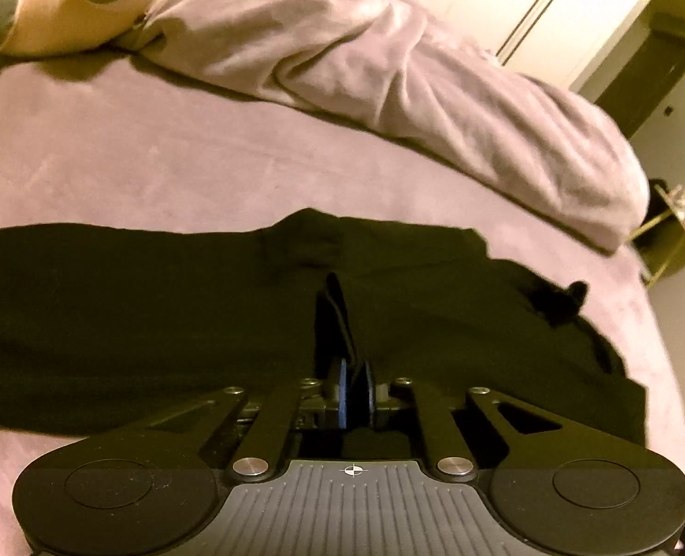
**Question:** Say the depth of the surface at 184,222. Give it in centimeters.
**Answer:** Looks like 21.4 centimeters.

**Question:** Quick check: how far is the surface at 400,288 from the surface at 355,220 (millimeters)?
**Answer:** Just about 62 millimeters.

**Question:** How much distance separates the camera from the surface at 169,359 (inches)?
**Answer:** Somewhere near 5.8 inches.

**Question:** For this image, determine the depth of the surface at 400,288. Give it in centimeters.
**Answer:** 23.4 centimeters from the camera.

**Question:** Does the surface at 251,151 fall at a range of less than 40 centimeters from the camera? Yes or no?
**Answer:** yes

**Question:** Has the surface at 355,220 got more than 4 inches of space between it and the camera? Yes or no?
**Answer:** yes

